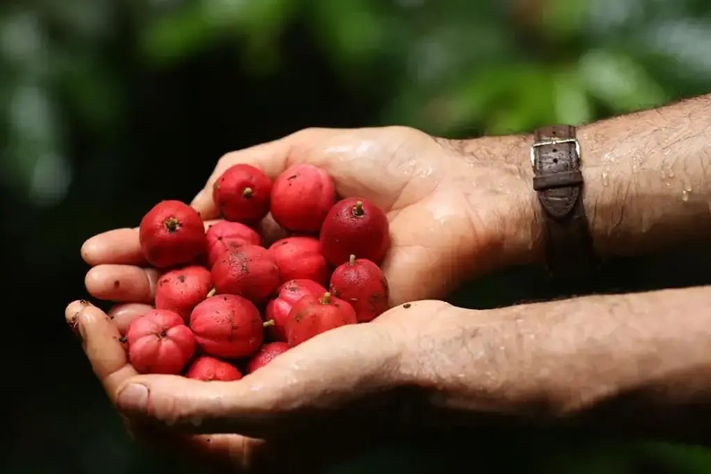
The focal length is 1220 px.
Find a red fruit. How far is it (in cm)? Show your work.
Location: (228, 327)
Endpoints: (190, 315), (263, 338)
Size in the image = √((263 - 190)² + (338 - 315)²) = 77 px
Actual size ≈ 2.9 cm
Depth = focal length · actual size / size in the image = 1220 · 2.9 / 77 = 45.9 cm
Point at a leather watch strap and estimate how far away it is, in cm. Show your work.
Location: (562, 202)
Endpoints: (551, 126), (573, 278)
Size in the image = √((573 - 551)² + (278 - 126)²) = 154 px
Actual size ≈ 6.6 cm
Depth = focal length · actual size / size in the image = 1220 · 6.6 / 154 = 52.3 cm
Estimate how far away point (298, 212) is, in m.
0.518
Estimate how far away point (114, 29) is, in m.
0.600
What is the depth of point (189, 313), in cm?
48.4
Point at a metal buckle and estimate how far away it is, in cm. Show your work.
Location: (553, 143)
Endpoints: (531, 150), (580, 142)
Size in the image = √((580 - 531)² + (150 - 142)²) = 50 px
Actual size ≈ 2.2 cm
Depth = focal length · actual size / size in the image = 1220 · 2.2 / 50 = 53.7 cm
